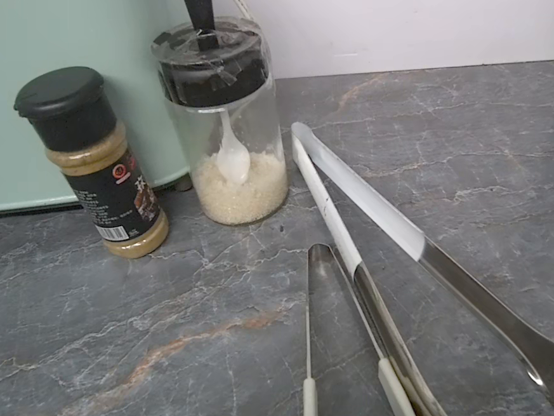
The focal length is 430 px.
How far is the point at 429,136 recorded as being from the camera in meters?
0.334

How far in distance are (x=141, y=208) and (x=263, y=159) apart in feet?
0.254

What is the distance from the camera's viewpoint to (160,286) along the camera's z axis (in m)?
0.270

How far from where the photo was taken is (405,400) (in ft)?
0.577

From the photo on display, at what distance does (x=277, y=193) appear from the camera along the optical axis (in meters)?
0.293

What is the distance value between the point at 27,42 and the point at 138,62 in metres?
0.053

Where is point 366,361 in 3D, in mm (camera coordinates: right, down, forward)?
(46, 72, 213)

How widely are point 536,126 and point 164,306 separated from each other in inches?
12.13

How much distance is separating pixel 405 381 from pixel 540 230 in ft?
0.470

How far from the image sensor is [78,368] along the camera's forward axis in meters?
0.240

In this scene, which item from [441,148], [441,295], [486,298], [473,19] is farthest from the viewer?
[473,19]

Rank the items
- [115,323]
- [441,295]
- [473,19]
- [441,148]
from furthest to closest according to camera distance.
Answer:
[473,19] → [441,148] → [115,323] → [441,295]

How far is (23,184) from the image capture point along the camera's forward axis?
0.973 ft

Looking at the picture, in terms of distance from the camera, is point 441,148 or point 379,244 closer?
point 379,244

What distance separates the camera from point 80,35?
245 mm

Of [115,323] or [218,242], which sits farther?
[218,242]

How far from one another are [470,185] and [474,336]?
11.6 cm

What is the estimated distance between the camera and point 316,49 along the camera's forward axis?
454 mm

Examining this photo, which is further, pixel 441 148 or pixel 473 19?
pixel 473 19

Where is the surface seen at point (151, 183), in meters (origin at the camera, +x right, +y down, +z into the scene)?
(-0.081, -0.016, 0.301)

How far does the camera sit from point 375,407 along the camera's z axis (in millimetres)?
196

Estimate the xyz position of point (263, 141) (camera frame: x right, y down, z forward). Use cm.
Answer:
(-0.7, -3.9, 26.8)

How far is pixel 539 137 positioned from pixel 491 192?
0.264 ft
